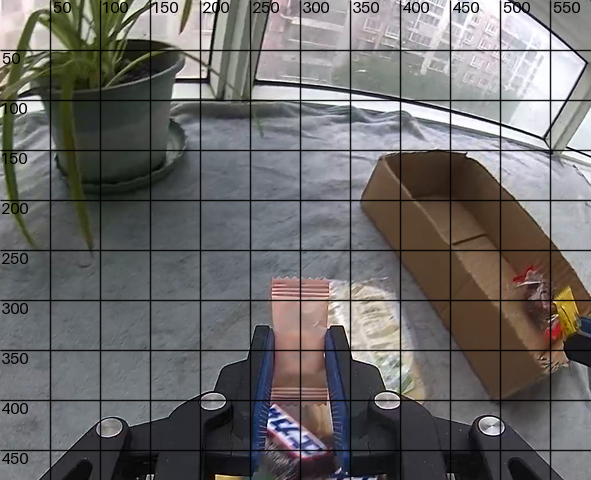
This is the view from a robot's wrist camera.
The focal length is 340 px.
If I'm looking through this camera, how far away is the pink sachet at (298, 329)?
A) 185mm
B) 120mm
B)
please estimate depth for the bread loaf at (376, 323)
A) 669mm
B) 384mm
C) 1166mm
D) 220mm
D)
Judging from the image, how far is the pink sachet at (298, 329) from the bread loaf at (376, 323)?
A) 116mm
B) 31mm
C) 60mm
A)
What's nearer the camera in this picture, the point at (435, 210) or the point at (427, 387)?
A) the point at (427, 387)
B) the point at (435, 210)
A)
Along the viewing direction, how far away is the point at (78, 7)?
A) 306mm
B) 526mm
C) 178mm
C)
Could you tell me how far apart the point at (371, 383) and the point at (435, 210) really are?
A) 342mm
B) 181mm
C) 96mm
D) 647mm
A)
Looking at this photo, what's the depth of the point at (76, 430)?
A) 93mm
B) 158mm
B)
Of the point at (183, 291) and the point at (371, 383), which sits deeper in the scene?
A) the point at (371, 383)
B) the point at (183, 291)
B)
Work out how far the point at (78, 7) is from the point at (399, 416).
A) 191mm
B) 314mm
B)
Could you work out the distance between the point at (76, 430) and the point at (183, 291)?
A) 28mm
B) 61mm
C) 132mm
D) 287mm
C)
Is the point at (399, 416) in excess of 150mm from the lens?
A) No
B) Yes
A)
